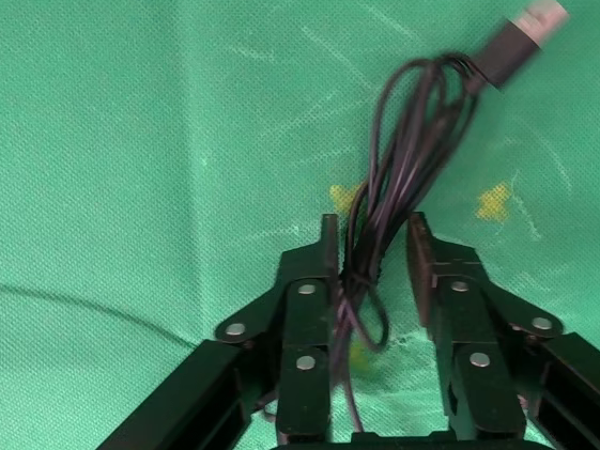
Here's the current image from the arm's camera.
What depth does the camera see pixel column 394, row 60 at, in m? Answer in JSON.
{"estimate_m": 0.145}
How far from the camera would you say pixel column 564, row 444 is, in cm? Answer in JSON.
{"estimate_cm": 8.3}
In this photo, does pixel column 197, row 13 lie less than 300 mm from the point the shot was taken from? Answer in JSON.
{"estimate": true}
